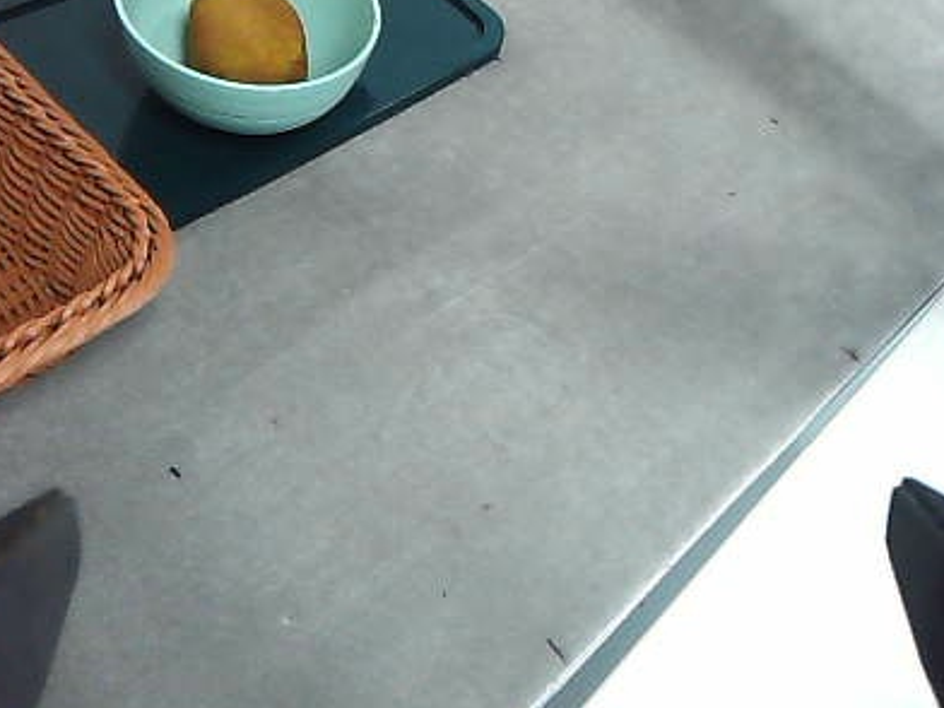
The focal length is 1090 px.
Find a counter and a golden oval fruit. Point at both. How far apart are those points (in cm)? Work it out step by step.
Counter: at (711, 152), depth: about 60.3 cm
Golden oval fruit: at (249, 32), depth: about 51.2 cm
Difference across the image: about 24.0 cm
Depth difference = 60.3 - 51.2 = 9.1 cm
Straight-line distance = sqrt(difference across the image^2 + depth difference^2) = sqrt(24.0^2 + 9.1^2) = 25.7 cm
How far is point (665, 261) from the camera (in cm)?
54.4
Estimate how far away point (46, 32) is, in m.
0.547
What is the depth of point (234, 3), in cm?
52.0
